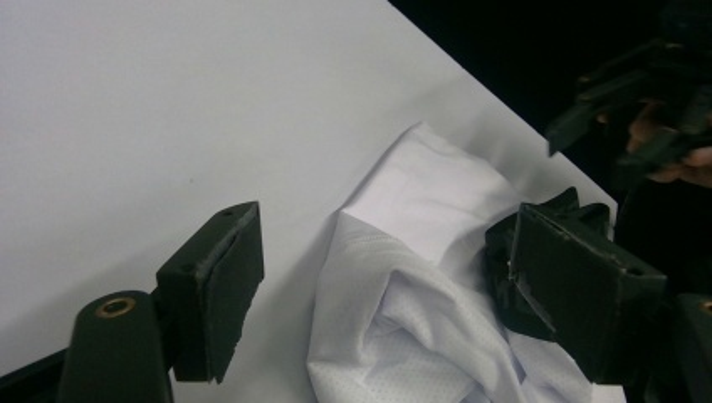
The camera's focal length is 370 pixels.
distance from camera to the white garment at x=437, y=193 = 26.7cm
distance from camera to the spot at pixel x=523, y=157 = 37.8cm
distance from camera to the spot at pixel x=617, y=89 = 26.0cm
